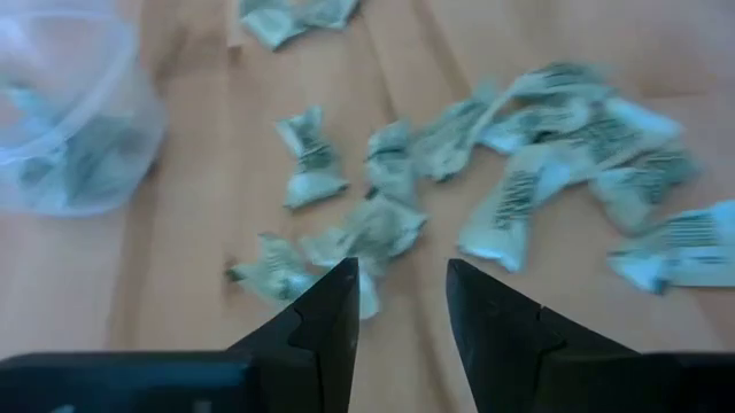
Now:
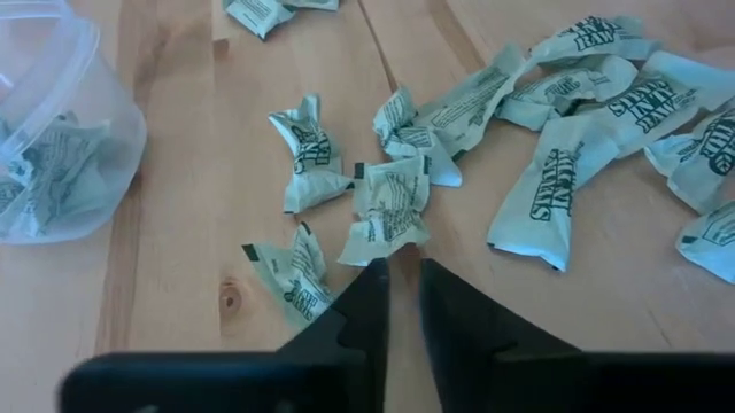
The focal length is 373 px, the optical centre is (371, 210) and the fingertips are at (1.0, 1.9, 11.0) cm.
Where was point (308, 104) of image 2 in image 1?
[312, 114]
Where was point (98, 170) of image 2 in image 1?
[119, 155]
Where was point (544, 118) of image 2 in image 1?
[515, 144]
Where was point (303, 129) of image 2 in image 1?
[307, 135]
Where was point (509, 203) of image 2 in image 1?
[477, 214]
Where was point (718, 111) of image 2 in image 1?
[656, 151]
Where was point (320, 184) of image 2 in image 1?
[319, 183]
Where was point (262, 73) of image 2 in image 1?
[272, 81]
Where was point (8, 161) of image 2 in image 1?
[53, 146]
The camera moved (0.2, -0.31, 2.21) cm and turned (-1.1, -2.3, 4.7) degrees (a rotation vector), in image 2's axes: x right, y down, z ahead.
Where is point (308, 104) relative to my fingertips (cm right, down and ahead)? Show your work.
Same point in image 1: (312, 114)
Lens distortion: small, but the parallax is too slight for a reliable depth
Depth by eye ≈ 15.7 cm
Right of the camera = (x - centre x) × depth / focal length = (308 - 371) × 15.7 / 373 = -2.7 cm
Down from the camera = (y - centre y) × depth / focal length = (104 - 210) × 15.7 / 373 = -4.5 cm
From the fingertips = (right, down, depth) - fingertips = (-2.7, -4.5, 15.7) - (1.0, 1.9, 11.0) = (-3.7, -6.4, 4.7) cm
Between the fingers? no
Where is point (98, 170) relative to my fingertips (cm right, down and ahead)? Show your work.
Same point in image 1: (119, 155)
Lens distortion: small
Without the rotation = (119, 155) rotated by (1.1, 2.3, -4.7) degrees = (136, 169)
Disparity in x = 136 - 98 = 38 px
Pixels from centre = 136 - 371 = -235 px
Depth = (focal length × move right - pixels from centre × move ahead) / disparity = (373 × 0.2 - (-235) × 2.21) / 38 = (74.6 - (-519.35)) / 38 = 593.95 / 38 = 15.6 cm
Right of the camera ≈ -11.6 cm
Down from the camera ≈ -1.7 cm
From the fingertips = (right, down, depth) - fingertips = (-11.6, -1.7, 15.6) - (1.0, 1.9, 11.0) = (-12.6, -3.6, 4.6) cm
Between the fingers? no
